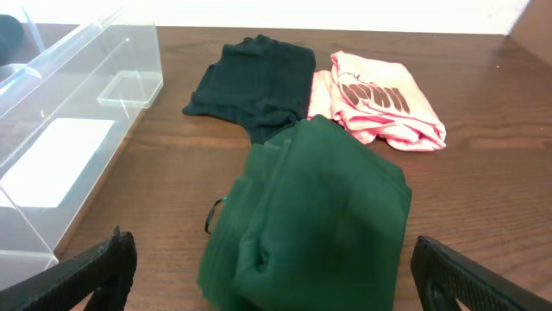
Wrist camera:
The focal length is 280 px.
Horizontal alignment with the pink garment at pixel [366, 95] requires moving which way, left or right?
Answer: Right.
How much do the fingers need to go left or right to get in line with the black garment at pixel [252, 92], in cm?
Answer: Left: 3.0 centimetres.
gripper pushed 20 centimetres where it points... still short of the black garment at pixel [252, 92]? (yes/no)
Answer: Yes.
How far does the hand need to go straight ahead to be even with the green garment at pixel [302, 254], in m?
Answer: About 0.058 metres.
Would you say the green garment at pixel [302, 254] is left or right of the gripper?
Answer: Right.
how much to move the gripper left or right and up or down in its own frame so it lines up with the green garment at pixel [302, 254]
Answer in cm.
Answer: Right: 1.7 centimetres, down: 5.5 centimetres.
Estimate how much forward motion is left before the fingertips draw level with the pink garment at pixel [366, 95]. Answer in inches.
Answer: About 9.9 inches.
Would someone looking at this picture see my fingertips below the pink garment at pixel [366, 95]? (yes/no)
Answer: Yes.
